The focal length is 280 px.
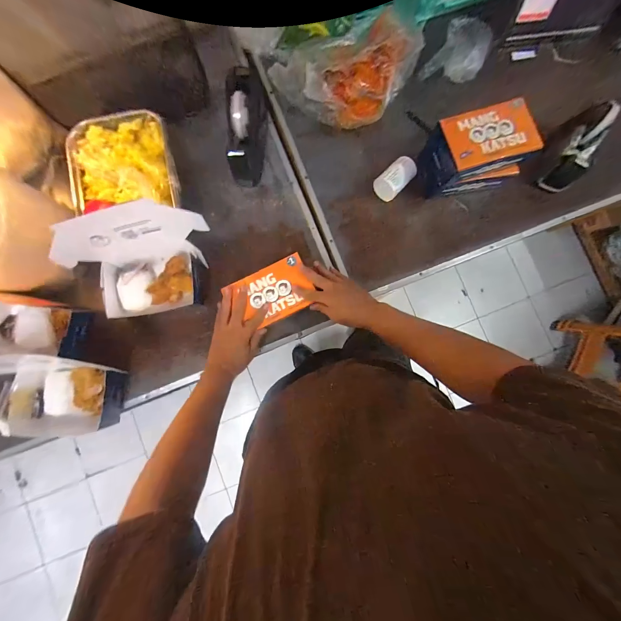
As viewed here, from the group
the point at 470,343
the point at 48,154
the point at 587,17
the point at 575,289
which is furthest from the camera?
the point at 575,289

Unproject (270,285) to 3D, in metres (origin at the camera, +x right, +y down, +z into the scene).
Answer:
(-0.082, -0.053, 0.564)

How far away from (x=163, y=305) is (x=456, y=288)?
1.383m

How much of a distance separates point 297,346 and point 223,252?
2.624 feet

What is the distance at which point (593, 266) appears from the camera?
4.700 feet

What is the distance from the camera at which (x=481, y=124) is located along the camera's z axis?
54.5cm

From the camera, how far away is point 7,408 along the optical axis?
0.533 meters

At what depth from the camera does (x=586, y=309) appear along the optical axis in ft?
4.470

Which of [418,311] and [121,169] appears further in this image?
[418,311]

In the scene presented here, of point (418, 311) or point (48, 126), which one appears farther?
point (418, 311)

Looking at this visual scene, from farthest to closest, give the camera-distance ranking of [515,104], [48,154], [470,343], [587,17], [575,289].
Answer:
[575,289] → [587,17] → [48,154] → [515,104] → [470,343]

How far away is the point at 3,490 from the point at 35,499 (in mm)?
142

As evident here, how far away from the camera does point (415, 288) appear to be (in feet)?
5.150

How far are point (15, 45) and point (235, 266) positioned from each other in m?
0.616

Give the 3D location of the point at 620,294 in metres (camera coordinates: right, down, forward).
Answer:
(1.493, -0.080, 1.368)

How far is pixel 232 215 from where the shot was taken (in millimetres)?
635

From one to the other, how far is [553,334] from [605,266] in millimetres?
402

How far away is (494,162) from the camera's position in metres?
0.566

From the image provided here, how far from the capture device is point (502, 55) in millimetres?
710

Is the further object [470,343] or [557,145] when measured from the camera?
[557,145]

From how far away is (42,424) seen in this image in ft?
1.909

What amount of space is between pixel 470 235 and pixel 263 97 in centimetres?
59.5

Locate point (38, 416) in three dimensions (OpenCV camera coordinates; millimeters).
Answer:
(-572, 220, 575)
